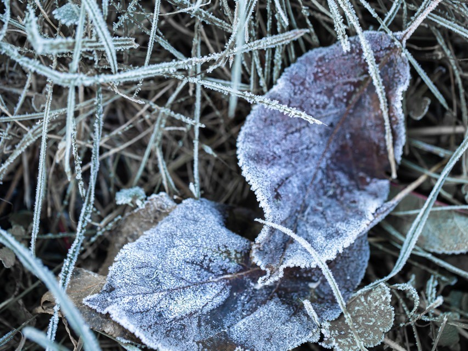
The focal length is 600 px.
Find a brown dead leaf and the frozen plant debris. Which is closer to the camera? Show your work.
Brown dead leaf: at (90, 315), depth ≈ 17.1 cm
Frozen plant debris: at (323, 156), depth ≈ 20.2 cm
Compare the depths: 17.1 < 20.2
Answer: brown dead leaf
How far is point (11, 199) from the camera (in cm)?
22.4
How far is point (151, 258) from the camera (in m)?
0.18
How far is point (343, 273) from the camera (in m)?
0.19
